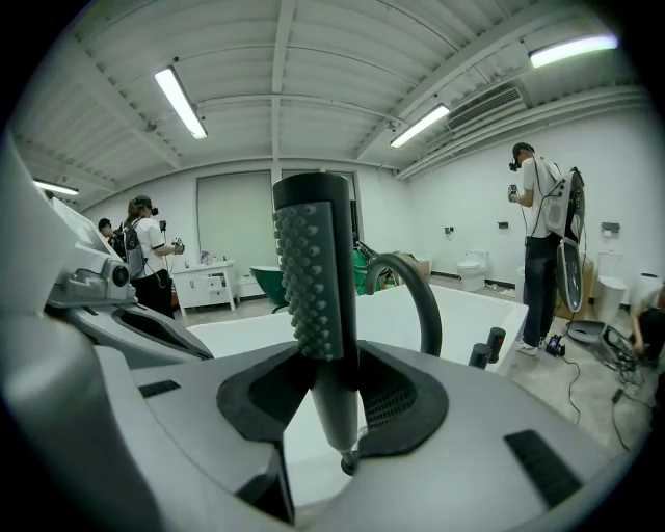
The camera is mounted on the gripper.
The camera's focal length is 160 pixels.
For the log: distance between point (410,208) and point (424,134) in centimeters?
193 centimetres.

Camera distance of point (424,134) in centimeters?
231 centimetres.

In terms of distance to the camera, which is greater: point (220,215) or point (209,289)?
Point (220,215).

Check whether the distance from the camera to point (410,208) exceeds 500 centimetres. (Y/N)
N.

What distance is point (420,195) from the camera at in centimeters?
355 centimetres.

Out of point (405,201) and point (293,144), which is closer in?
Point (293,144).

